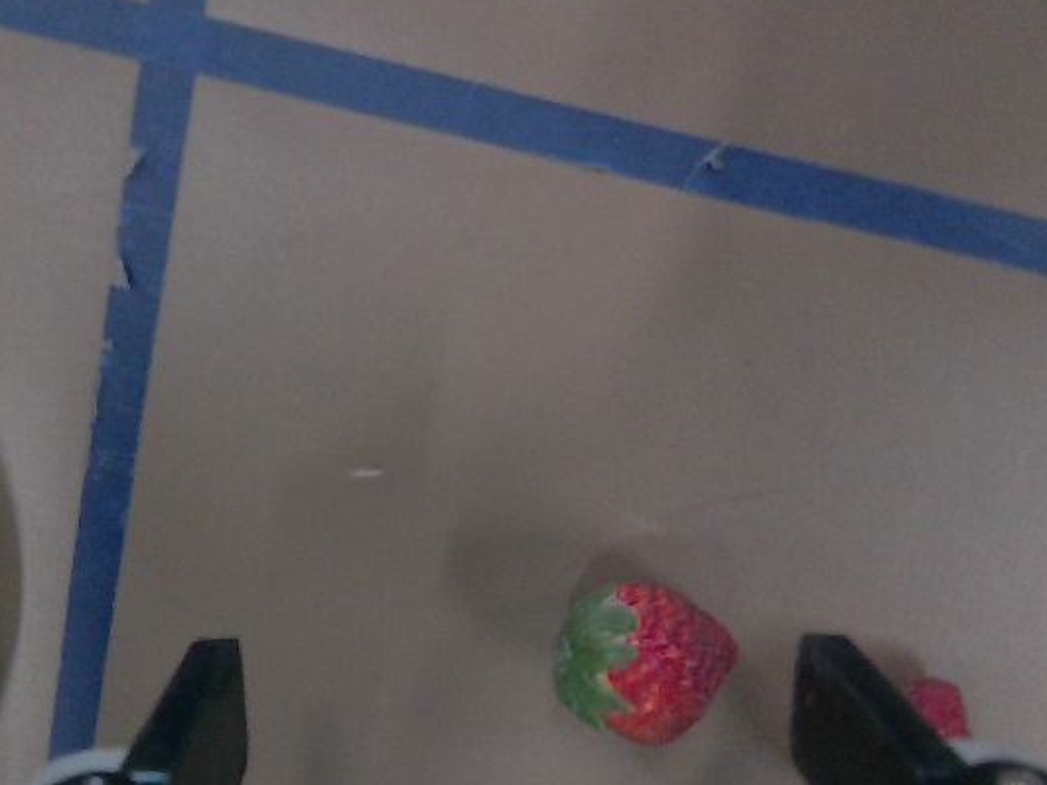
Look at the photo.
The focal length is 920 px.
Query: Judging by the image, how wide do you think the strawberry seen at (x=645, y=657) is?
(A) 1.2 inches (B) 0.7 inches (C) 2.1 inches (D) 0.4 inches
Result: A
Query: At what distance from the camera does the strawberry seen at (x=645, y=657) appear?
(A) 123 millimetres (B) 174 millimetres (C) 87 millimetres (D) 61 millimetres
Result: B
